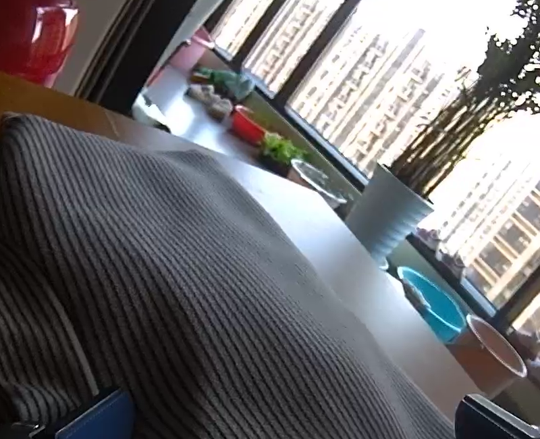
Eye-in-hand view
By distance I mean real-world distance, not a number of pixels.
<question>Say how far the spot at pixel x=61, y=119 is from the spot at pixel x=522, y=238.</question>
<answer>That's roughly 6.9 feet.</answer>
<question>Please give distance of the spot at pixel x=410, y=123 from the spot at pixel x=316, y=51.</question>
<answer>I get 2.9 feet.</answer>
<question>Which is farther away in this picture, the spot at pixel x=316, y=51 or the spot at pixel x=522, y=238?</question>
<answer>It's the spot at pixel x=316, y=51.</answer>
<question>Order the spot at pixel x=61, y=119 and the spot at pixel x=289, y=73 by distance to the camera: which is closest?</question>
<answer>The spot at pixel x=61, y=119.</answer>
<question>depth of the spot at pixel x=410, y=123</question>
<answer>Around 8.6 feet.</answer>
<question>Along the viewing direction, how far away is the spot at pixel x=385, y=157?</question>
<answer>That's 8.9 feet.</answer>
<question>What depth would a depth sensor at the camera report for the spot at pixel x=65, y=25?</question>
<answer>The camera is 1.9 feet from the spot at pixel x=65, y=25.</answer>
